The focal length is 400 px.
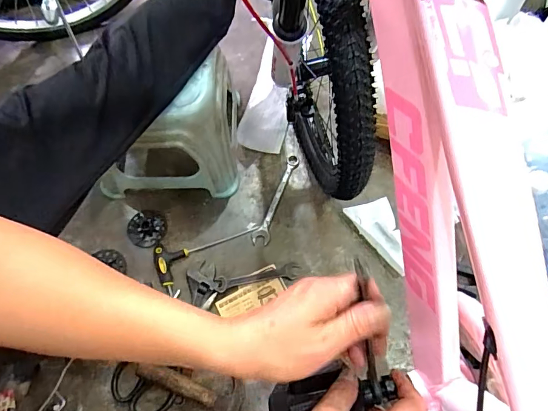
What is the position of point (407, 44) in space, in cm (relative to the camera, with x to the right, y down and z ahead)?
(9.7, -11.7, 29.3)

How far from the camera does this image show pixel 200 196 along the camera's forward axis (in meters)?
0.824

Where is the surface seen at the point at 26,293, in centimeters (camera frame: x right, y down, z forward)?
(-17.3, 6.2, 28.3)

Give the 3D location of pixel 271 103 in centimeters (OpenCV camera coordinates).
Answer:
(-0.5, -24.0, 94.9)

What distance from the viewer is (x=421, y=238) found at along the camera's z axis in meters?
0.369

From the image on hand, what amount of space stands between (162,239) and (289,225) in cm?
24.8

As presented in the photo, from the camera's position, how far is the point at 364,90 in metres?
0.489

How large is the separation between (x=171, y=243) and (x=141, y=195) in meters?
0.133

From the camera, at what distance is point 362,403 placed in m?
0.350

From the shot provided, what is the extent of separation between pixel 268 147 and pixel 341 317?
1.979ft

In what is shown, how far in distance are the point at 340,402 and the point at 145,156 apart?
0.708 metres

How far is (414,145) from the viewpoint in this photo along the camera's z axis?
336 millimetres

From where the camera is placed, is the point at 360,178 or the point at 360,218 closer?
the point at 360,178

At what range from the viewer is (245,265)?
29.68 inches

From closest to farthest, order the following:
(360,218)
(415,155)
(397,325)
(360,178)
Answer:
(415,155), (360,178), (397,325), (360,218)

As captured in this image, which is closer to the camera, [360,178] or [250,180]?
[360,178]

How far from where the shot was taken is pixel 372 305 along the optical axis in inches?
12.54

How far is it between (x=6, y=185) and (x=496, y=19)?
1.029 meters

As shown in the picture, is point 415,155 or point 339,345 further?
point 415,155

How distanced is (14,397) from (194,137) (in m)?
0.519

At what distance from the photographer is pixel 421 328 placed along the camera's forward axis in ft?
1.405

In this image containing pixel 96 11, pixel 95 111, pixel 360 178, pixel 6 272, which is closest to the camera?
pixel 6 272

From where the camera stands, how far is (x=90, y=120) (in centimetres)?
50.7
